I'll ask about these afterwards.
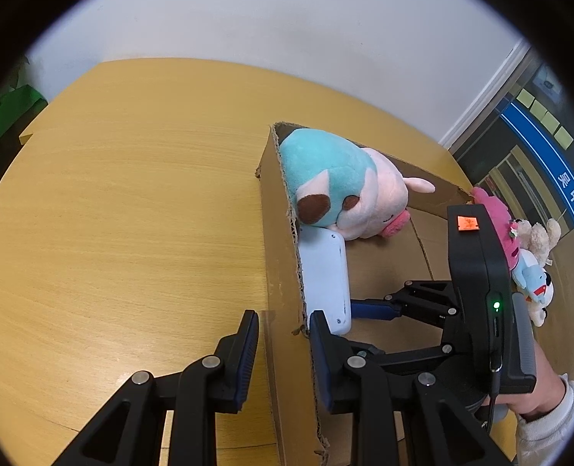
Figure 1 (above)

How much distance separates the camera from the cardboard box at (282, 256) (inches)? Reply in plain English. Its depth is about 6.9 inches.
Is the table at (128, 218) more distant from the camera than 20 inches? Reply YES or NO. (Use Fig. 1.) NO.
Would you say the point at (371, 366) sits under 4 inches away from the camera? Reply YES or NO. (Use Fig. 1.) YES.
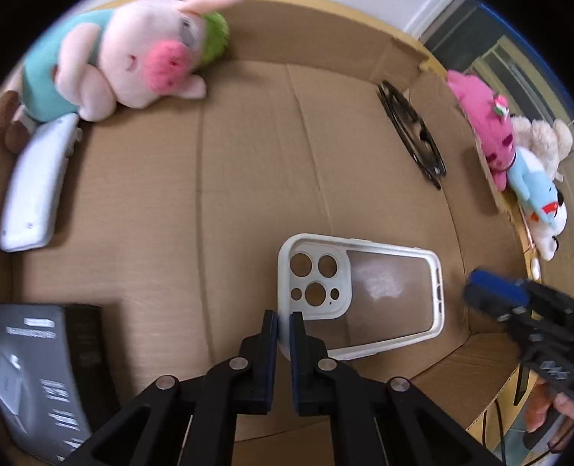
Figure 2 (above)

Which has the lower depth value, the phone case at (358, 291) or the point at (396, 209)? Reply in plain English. The phone case at (358, 291) is closer to the camera.
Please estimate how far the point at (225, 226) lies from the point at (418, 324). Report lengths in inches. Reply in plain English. Close to 6.6 inches.
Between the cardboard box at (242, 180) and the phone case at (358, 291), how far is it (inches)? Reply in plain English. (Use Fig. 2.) My estimate is 4.3 inches.
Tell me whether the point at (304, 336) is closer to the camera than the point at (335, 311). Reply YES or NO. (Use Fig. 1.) YES.
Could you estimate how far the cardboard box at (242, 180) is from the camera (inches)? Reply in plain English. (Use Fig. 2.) That's 6.1 inches.
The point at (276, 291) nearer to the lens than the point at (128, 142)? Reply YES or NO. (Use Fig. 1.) YES.
